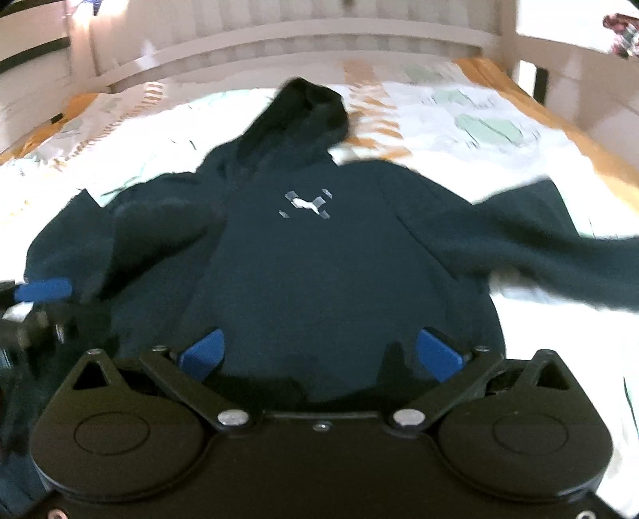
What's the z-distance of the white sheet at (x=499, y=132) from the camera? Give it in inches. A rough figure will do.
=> 16 inches
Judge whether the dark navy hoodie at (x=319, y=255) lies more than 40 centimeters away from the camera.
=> no
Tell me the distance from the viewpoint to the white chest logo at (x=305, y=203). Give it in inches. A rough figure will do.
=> 11 inches
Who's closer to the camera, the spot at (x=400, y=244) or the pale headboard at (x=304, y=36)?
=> the spot at (x=400, y=244)
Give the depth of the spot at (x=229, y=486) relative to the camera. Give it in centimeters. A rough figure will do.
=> 4 centimeters
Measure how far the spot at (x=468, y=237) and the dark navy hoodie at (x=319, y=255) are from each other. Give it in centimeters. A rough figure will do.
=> 11 centimeters
